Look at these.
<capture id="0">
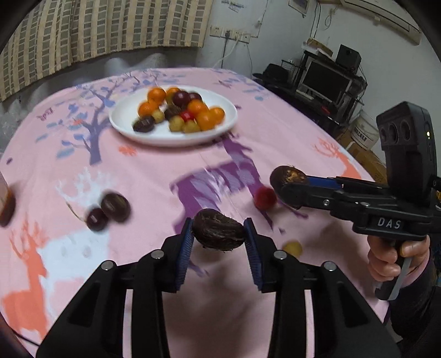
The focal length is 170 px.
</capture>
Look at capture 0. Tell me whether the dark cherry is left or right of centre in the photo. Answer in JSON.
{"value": "left"}
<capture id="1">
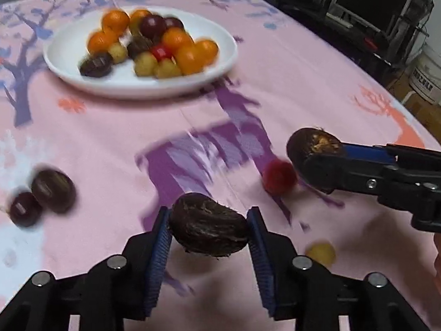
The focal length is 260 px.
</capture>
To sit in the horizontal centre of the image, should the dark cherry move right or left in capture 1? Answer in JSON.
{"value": "right"}
